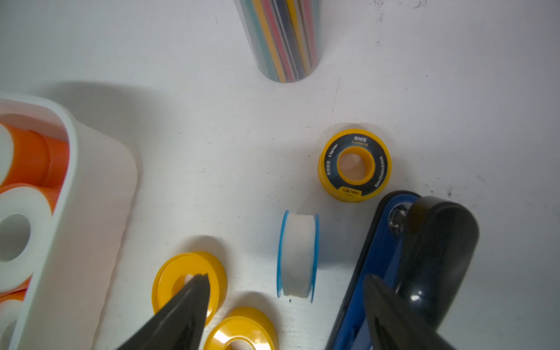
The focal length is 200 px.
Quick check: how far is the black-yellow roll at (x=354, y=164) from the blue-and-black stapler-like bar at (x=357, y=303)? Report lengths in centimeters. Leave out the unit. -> 10.0
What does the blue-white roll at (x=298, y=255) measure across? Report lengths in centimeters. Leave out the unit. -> 2.4
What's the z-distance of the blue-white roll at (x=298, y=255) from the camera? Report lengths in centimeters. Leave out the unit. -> 11.7
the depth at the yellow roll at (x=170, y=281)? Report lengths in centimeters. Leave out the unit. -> 15.7
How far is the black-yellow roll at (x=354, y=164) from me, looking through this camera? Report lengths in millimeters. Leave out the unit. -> 168
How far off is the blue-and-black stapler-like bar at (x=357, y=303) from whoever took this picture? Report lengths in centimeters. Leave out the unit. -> 14.6
